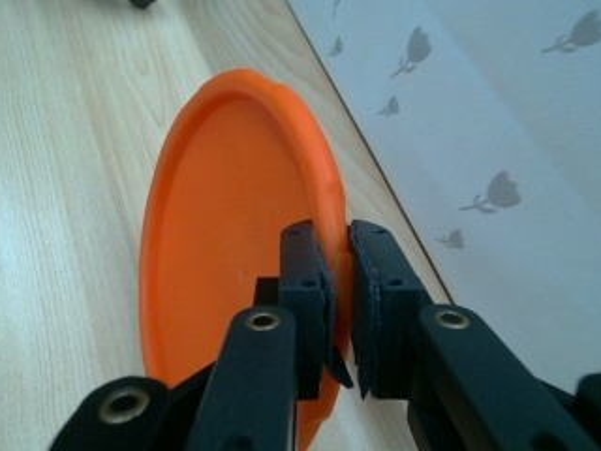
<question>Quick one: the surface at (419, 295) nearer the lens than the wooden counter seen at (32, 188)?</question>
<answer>yes</answer>
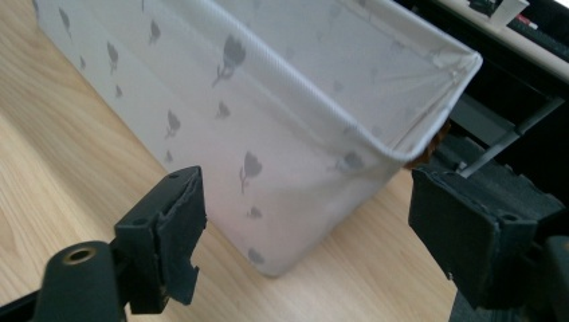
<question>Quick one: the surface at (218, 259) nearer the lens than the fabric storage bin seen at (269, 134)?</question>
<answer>no</answer>
